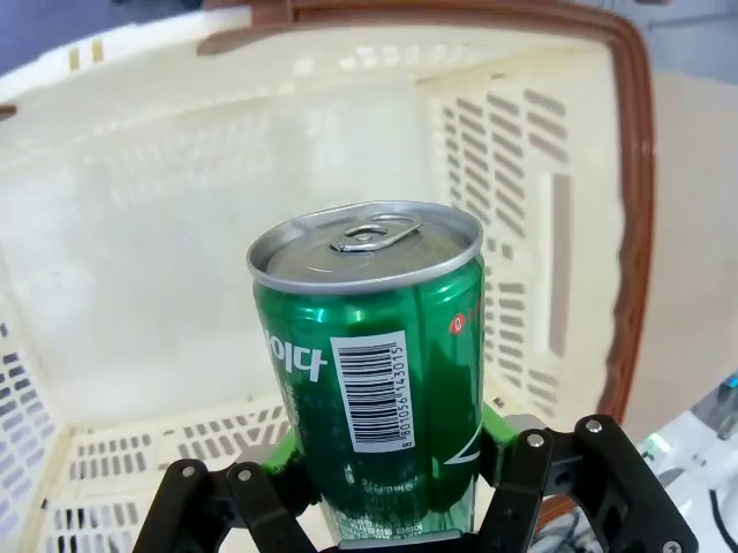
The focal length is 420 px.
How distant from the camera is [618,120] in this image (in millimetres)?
135

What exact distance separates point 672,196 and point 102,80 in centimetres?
57.6

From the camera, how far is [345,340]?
8.6 cm

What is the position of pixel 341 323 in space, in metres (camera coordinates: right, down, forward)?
(-0.006, 0.008, 0.085)

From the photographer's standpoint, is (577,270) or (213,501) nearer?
(213,501)

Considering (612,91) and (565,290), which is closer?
(612,91)

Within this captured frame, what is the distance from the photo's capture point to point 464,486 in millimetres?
110

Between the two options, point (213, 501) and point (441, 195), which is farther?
point (441, 195)

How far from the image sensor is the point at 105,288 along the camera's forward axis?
0.28 meters

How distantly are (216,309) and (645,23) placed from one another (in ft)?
1.82

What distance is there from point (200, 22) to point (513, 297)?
0.23 metres

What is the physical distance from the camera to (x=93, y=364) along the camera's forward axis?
0.29 metres

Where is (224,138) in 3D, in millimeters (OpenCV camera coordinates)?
(-103, -103, 271)

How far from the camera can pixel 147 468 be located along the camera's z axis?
0.853 feet

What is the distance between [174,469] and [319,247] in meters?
0.07

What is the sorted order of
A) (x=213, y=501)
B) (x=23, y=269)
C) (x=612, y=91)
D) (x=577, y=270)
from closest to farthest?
(x=213, y=501)
(x=612, y=91)
(x=577, y=270)
(x=23, y=269)

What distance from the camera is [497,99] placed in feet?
0.69

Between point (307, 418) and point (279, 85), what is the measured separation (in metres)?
0.22

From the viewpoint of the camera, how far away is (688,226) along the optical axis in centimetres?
45.5

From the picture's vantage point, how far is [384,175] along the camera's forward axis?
0.31m

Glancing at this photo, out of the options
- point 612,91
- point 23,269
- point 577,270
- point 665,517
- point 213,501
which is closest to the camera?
point 665,517

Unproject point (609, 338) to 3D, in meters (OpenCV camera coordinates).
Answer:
(0.112, 0.025, 0.173)

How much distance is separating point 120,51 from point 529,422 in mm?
159
